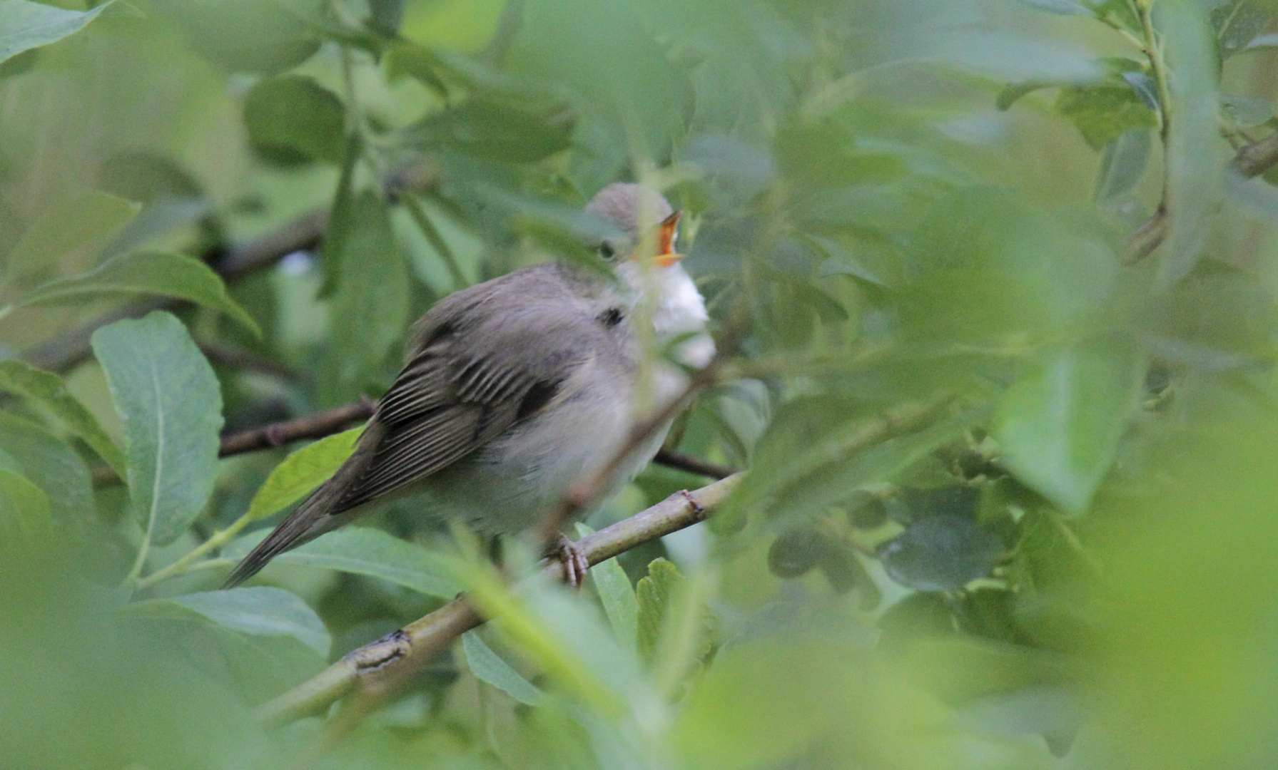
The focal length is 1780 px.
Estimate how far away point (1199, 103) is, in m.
0.234
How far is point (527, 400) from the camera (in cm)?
41.4
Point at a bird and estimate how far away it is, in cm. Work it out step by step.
Pixel: (525, 390)
Opposite edges: (226, 585), (683, 267)
Size in the image = √((683 - 226)² + (585 - 267)²) = 557 px
Physical size ≈ 12.9 cm
Distance = focal length · physical size / size in the image = 1780 · 12.9 / 557 = 41.2 cm
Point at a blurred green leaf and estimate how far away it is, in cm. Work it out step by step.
Pixel: (146, 282)
Opposite edges: (31, 290), (225, 287)
Size in the image = √((225 - 31)² + (290 - 287)²) = 194 px
Physical size ≈ 3.8 cm
Distance = focal length · physical size / size in the image = 1780 · 3.8 / 194 = 34.9 cm
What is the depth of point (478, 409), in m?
0.415
